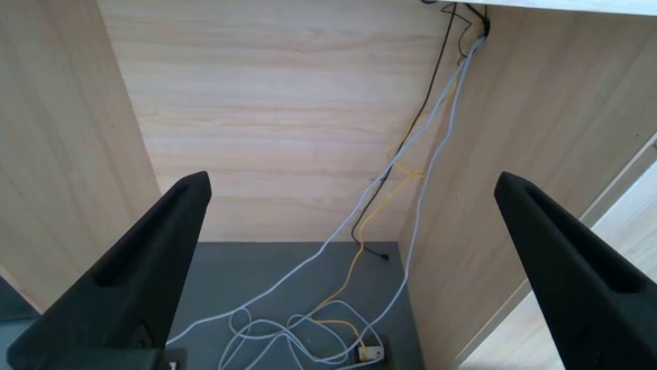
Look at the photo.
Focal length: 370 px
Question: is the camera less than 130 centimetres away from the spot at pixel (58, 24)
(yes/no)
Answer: Yes

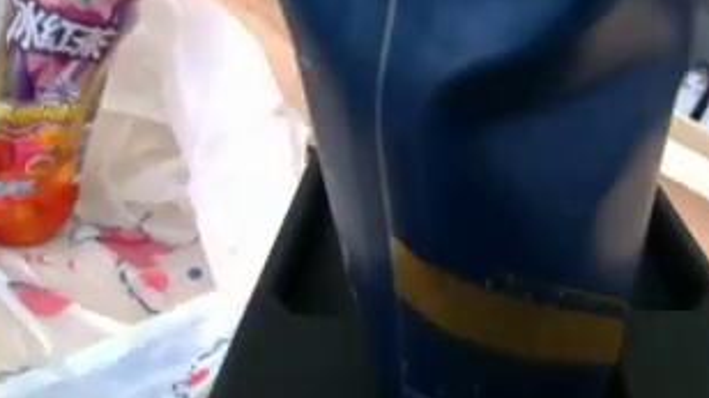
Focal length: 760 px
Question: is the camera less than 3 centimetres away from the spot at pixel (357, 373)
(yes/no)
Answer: No

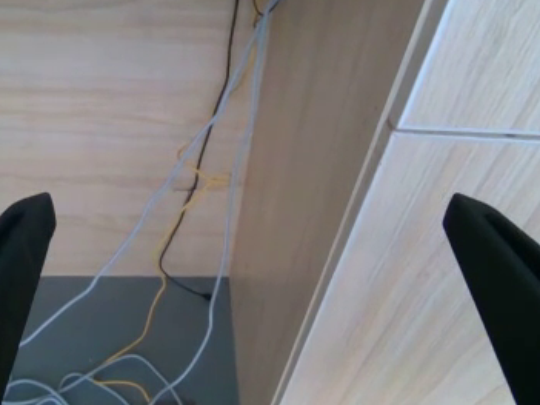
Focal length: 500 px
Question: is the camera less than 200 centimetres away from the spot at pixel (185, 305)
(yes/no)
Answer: Yes

